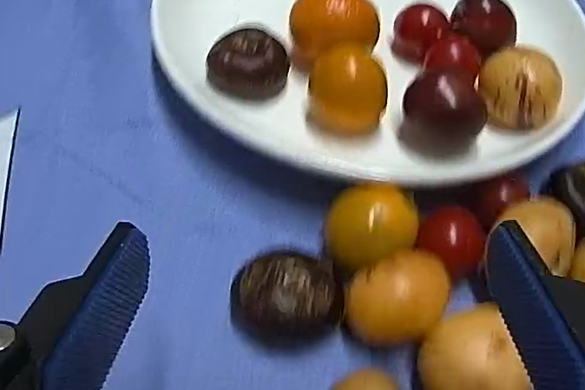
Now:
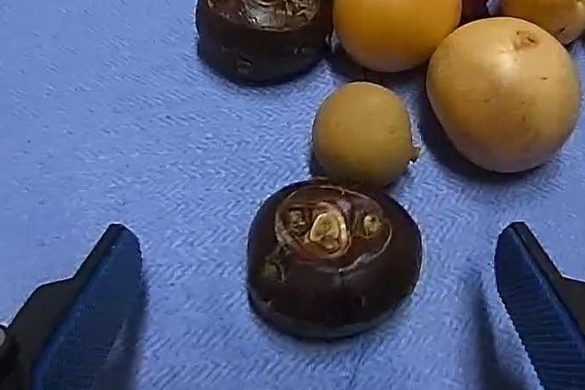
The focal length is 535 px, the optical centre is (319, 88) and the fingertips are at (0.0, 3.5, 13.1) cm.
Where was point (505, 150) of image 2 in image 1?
out of view
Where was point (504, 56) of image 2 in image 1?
[479, 355]
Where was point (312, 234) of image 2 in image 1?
out of view
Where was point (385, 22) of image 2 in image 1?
[387, 318]
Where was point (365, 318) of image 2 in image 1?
out of view
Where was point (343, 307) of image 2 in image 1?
out of view
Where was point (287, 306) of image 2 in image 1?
out of view
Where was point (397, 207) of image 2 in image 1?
out of view
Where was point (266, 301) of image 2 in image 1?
out of view
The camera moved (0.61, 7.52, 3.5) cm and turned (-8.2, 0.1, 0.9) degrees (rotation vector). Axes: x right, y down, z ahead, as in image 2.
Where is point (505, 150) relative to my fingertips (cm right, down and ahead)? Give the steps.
In image 1: out of view, so can't triangulate
Depth by eye: about 13.5 cm
Right of the camera: about 4.9 cm
Down from the camera: about 1.6 cm
From the fingertips = (right, down, depth) - fingertips = (4.9, 1.6, 13.5) - (0.0, 3.5, 13.1) = (4.9, -1.9, 0.4) cm
Between the fingers? maybe
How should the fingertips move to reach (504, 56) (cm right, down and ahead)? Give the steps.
In image 1: (479, 355)
Lens distortion: too large to triangulate
Depth by eye: about 13.4 cm
Right of the camera: about 4.8 cm
Down from the camera: about -0.8 cm
From the fingertips = (right, down, depth) - fingertips = (4.8, -0.8, 13.4) - (0.0, 3.5, 13.1) = (4.8, -4.3, 0.3) cm
Between the fingers? no
